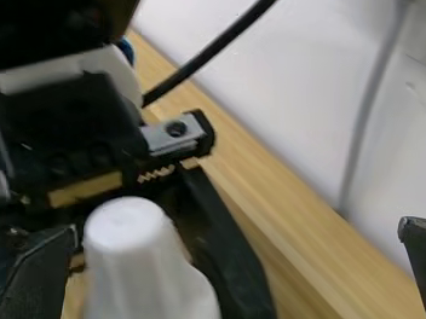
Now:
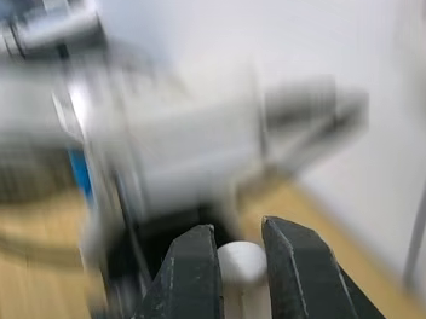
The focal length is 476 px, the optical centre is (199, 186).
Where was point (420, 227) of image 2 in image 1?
[357, 144]
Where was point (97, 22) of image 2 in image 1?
out of view
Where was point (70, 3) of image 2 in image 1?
out of view
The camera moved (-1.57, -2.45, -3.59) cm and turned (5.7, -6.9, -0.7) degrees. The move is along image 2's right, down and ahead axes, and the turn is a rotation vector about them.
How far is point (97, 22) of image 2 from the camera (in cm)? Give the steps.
In image 1: out of view, so can't triangulate
Depth ≈ 92.5 cm
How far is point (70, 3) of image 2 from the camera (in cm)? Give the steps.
In image 1: out of view, so can't triangulate
Depth ≈ 99.3 cm
